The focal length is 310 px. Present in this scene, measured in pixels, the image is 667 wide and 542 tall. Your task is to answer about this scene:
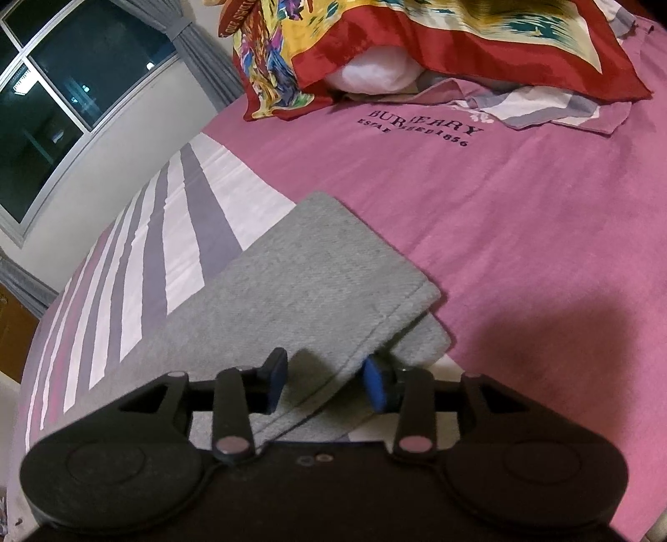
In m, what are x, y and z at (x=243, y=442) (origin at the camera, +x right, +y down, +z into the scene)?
(-0.018, 0.033, 0.057)

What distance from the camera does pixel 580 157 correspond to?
0.463 feet

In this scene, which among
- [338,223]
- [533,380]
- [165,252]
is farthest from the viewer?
[165,252]

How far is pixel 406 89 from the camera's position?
0.935ft

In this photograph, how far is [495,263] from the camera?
5.54 inches

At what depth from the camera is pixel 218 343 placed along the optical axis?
0.177 m

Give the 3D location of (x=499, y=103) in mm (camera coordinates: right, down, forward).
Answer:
(159, -169, 221)

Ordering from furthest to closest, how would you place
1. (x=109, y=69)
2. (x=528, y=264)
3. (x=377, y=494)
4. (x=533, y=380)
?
(x=109, y=69) → (x=528, y=264) → (x=533, y=380) → (x=377, y=494)

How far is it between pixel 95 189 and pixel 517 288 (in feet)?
6.783

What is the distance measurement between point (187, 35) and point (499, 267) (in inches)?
75.05

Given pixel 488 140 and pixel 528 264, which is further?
pixel 488 140

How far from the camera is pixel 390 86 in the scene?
0.278 m

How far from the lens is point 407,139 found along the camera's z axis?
0.823ft

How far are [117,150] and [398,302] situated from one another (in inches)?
77.23

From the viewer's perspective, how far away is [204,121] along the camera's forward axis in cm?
156.0

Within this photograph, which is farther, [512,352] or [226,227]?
[226,227]

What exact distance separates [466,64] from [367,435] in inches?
12.49

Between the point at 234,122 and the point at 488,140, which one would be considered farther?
the point at 234,122

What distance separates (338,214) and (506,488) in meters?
0.185

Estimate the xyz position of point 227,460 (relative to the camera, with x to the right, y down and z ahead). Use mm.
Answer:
(-20, 35, 51)

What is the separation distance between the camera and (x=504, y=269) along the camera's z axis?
136mm

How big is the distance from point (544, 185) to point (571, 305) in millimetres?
85

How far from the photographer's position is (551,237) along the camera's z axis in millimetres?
129
